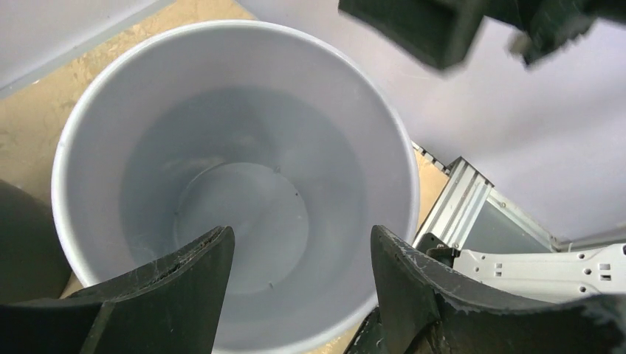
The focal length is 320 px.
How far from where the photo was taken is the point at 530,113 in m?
0.543

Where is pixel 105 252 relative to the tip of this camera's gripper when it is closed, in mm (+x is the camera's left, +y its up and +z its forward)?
(136, -25, 64)

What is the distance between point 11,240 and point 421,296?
460 mm

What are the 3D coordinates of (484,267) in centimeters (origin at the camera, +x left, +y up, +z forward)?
(-21.6, -11.2, 40.7)

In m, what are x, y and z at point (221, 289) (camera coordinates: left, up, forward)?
(0.038, -0.044, 0.127)

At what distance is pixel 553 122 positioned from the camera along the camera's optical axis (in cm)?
53.1

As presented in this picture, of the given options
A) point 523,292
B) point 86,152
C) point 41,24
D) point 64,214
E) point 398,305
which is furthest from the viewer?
point 41,24

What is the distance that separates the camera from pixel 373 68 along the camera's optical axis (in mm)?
676

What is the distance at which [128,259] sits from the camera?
236 millimetres

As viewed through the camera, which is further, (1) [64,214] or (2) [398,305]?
(1) [64,214]

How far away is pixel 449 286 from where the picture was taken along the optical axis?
78mm

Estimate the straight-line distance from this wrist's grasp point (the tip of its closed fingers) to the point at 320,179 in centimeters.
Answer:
22.4

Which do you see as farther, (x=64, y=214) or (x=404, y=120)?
(x=404, y=120)

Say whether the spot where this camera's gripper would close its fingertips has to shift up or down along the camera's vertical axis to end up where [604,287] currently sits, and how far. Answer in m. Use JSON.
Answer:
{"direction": "down", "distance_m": 0.078}

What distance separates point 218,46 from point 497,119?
53.5 centimetres

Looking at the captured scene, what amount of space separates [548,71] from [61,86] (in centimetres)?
80.8

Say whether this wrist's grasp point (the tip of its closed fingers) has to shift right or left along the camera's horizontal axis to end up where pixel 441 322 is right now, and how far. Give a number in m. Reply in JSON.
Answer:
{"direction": "right", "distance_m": 0.033}

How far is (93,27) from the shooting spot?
599 millimetres

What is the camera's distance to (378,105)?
27.0 centimetres

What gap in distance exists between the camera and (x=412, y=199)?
248mm

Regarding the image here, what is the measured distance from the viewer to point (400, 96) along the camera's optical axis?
27.03 inches

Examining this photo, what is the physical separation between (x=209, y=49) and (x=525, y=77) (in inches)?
19.53

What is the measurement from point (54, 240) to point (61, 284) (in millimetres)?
68

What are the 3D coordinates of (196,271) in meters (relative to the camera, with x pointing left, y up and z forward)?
(0.038, -0.029, 0.100)

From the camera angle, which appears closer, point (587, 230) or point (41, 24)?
point (41, 24)

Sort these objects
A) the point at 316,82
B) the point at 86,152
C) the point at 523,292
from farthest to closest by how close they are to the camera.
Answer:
the point at 523,292 → the point at 316,82 → the point at 86,152

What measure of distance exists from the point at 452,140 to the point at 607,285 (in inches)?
17.15
